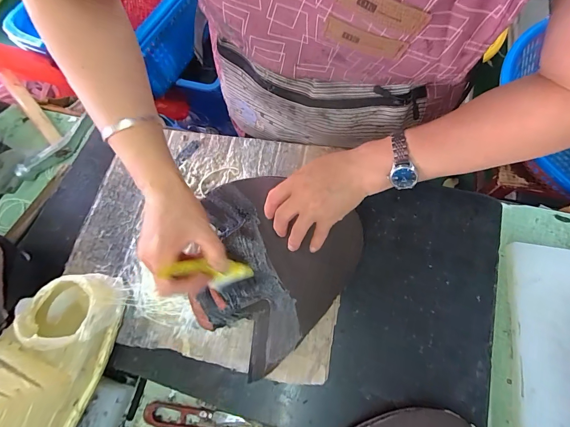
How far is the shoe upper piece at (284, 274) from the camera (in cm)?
37.4
